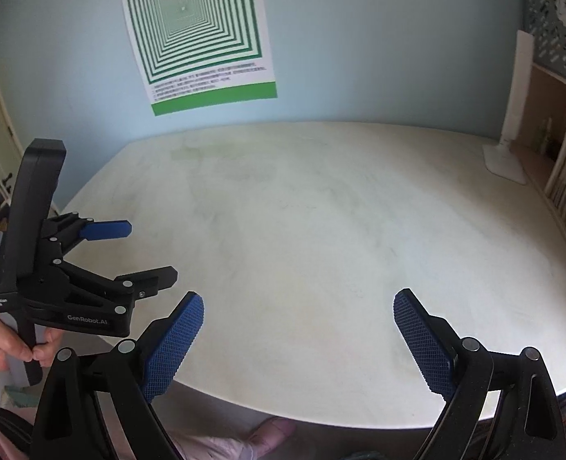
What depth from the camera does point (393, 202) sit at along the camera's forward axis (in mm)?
392

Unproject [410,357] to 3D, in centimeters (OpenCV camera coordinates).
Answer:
(13.7, 14.1, 22.2)

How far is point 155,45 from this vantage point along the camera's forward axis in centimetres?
57.5

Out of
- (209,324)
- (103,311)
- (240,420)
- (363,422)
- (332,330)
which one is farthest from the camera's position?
(240,420)

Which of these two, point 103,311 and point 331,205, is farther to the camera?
point 331,205

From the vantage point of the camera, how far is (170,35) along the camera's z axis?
548mm

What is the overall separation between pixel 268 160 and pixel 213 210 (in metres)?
0.177

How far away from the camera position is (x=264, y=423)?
0.739 m

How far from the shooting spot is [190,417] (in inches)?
30.65

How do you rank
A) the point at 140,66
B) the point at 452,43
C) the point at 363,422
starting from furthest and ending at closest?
the point at 140,66, the point at 452,43, the point at 363,422

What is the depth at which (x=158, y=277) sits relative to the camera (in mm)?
167

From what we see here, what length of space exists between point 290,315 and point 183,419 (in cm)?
95.5

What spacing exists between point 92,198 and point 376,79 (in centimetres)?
87.3

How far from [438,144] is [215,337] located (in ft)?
2.049

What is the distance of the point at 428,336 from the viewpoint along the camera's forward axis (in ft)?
0.252

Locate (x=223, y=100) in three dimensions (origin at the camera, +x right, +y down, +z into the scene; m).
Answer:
(-0.193, -0.405, 0.700)

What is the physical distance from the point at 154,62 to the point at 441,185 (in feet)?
2.996

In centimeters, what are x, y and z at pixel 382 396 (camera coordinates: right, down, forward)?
(9.9, 17.2, 20.1)

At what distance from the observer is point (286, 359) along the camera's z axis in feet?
0.818

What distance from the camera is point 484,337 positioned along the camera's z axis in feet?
0.683

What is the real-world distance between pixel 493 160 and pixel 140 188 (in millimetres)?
880

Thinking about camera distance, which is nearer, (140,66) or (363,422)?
(363,422)

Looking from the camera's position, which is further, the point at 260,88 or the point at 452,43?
the point at 260,88
